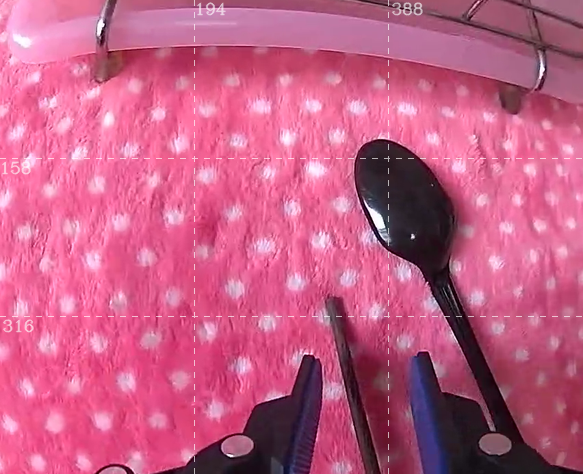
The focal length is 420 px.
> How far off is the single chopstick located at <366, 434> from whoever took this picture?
0.139 m
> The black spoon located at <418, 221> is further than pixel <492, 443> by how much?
0.081 m
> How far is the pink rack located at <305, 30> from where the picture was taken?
0.139 m
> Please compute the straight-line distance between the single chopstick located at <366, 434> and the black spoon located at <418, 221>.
0.082 m
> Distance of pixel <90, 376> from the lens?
0.133 m
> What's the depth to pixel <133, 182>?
0.150 m
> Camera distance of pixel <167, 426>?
0.134 m
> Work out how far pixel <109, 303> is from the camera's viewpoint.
0.138 m
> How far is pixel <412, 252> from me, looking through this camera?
0.152 m
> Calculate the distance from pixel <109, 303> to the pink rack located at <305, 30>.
0.117 m
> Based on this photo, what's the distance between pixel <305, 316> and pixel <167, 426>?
0.064 m
